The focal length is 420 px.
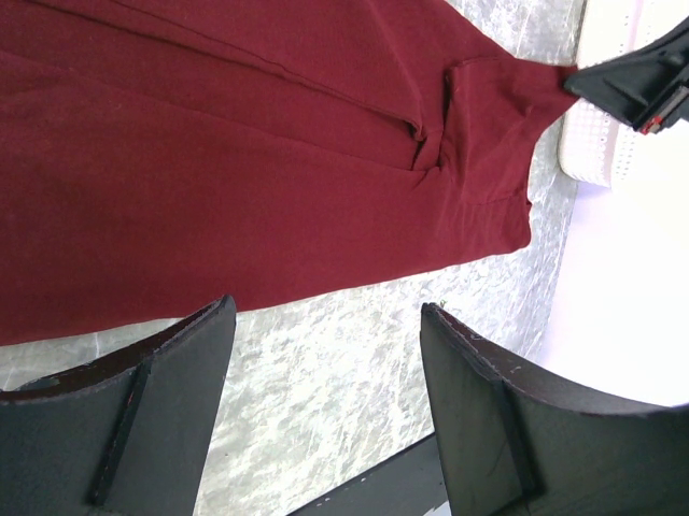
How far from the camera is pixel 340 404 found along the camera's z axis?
0.38 meters

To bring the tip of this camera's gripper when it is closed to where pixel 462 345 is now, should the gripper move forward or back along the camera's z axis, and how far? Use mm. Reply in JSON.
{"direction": "back", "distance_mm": 48}

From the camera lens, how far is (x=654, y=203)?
2.441ft

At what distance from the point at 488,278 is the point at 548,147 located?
0.773 feet

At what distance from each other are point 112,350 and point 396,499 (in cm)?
40.3

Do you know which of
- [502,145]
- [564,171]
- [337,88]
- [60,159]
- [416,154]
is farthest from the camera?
[564,171]

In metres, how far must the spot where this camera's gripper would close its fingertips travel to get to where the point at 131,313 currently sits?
0.12

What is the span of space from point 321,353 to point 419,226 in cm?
13.9

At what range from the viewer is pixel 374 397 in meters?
0.41

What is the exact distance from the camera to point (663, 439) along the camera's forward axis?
0.04 meters

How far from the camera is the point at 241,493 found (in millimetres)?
311

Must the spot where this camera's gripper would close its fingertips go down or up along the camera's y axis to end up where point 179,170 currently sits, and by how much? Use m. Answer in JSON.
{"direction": "up", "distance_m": 0.066}

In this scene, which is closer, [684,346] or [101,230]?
[101,230]

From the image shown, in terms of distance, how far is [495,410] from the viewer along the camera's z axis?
0.08 m

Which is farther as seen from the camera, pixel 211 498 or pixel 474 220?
pixel 474 220

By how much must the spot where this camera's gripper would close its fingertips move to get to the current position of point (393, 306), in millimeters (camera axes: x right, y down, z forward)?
(55, 27, 258)

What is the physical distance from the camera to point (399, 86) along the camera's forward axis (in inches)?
12.33

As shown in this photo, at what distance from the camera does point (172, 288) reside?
231mm

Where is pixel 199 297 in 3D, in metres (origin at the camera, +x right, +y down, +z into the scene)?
(-0.083, 0.021, 0.244)

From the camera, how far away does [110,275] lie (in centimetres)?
20.7

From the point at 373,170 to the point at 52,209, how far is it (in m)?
0.22

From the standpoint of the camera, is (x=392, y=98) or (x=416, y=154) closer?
(x=392, y=98)

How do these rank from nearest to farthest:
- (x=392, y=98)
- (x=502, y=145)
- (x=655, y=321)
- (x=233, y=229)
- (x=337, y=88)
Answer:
(x=233, y=229) → (x=337, y=88) → (x=392, y=98) → (x=502, y=145) → (x=655, y=321)

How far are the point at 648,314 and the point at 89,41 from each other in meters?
0.89

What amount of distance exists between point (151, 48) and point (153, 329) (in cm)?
14.5

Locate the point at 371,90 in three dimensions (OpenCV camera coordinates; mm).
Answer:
(21, -124, 306)

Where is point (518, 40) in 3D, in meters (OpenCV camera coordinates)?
(0.204, -0.257, 0.486)
